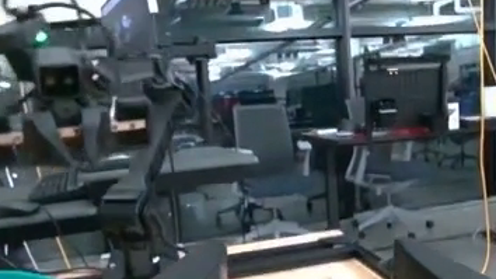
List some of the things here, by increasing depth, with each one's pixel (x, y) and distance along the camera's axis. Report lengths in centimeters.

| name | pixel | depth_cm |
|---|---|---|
| black computer monitor | [416, 86] | 232.4 |
| gray office chair | [264, 129] | 329.9 |
| gray office chair | [383, 170] | 344.5 |
| black computer monitor | [324, 105] | 373.2 |

